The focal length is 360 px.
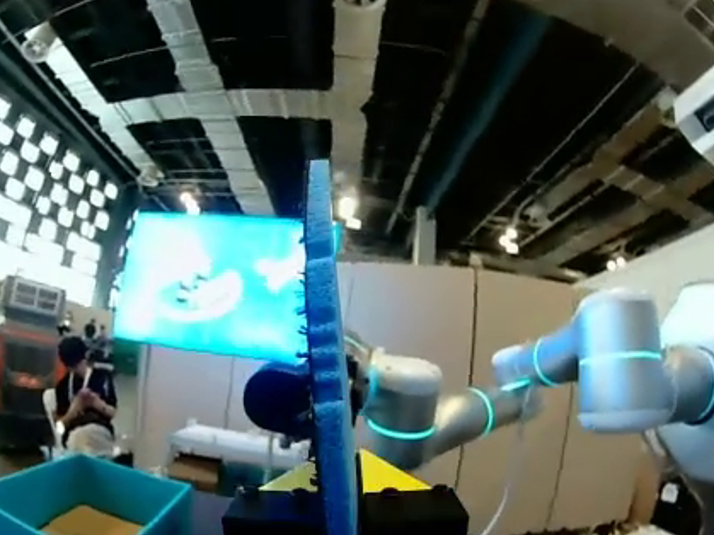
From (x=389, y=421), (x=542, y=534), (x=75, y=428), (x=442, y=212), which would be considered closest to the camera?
(x=389, y=421)

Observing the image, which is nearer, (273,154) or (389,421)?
(389,421)

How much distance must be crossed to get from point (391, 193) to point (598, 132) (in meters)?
4.05

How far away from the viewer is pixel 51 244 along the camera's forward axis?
16.460ft

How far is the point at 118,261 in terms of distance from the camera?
6.54 metres

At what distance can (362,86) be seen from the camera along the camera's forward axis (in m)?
4.53

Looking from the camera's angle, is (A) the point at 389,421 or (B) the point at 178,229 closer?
(A) the point at 389,421

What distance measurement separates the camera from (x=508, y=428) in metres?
2.01

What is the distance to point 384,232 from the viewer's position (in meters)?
7.47

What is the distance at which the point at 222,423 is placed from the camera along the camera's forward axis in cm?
220.1

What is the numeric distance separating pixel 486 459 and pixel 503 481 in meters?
0.22

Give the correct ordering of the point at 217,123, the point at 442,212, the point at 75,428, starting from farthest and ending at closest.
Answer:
the point at 442,212 → the point at 217,123 → the point at 75,428

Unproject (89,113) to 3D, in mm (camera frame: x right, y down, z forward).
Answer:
(-4956, -3147, 4986)

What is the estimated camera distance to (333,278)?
0.08 meters

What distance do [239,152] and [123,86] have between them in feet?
8.00

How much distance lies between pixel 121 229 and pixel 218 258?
23.049ft

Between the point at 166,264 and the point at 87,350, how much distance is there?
1091 mm

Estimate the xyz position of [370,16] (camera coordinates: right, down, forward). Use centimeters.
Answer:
(18.3, -301.8, 353.3)

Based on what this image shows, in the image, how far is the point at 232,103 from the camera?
15.839 feet

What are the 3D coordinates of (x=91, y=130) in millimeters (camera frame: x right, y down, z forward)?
(-5136, -2928, 5319)

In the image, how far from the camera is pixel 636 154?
4353 millimetres

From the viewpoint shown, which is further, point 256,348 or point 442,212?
point 442,212

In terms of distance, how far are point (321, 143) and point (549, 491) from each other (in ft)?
19.49
